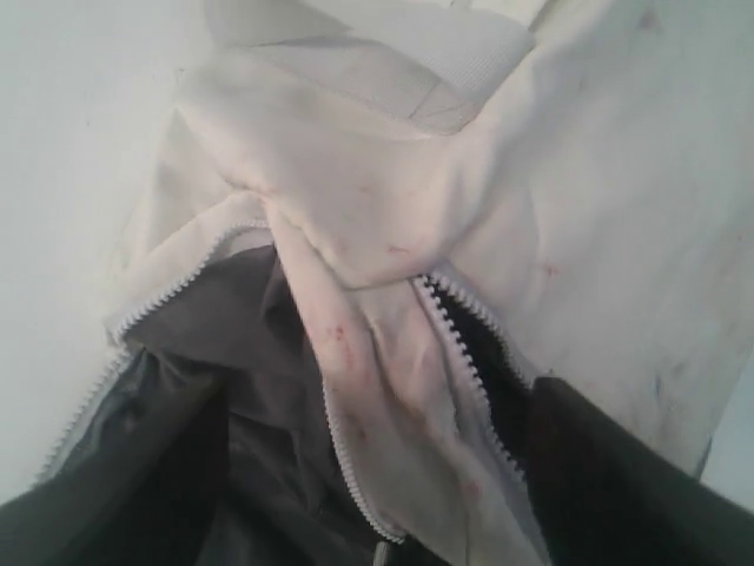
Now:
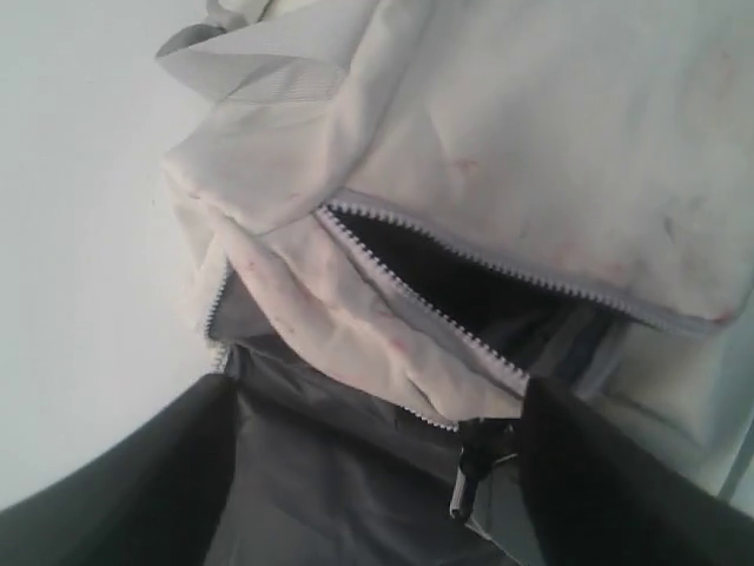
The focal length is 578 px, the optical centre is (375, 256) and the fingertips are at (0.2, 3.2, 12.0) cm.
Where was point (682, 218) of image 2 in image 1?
[668, 382]
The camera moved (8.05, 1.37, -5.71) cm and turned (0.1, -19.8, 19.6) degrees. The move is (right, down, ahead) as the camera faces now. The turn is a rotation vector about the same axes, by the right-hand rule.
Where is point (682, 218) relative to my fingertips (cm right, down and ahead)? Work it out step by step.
Match in image 1: (668, 382)
Lens distortion: small
With the camera's turn undone = (668, 382) rotated by (-0.1, 19.8, -19.6) degrees = (1023, 243)
Parallax in x = 1023 − 682 = 341 px
Pixels from centre = 1023 − 375 = 648 px
Depth = (focal length × move right − pixels from centre × move ahead) / parallax = (578 × 8.05 − 648 × (-5.71)) / 341 = (4652.9 − (-3700.08)) / 341 = 8352.98 / 341 = 24.5 cm
Right of the camera = (x − centre x) × depth / focal length = (682 − 375) × 24.5 / 578 = 13.0 cm
Down from the camera = (y − centre y) × depth / focal length = (218 − 256) × 24.5 / 578 = -1.6 cm
From the fingertips = (right, down, depth) − fingertips = (13.0, -1.6, 24.5) − (0.2, 3.2, 12.0) = (12.8, -4.8, 12.5) cm
Between the fingers? no
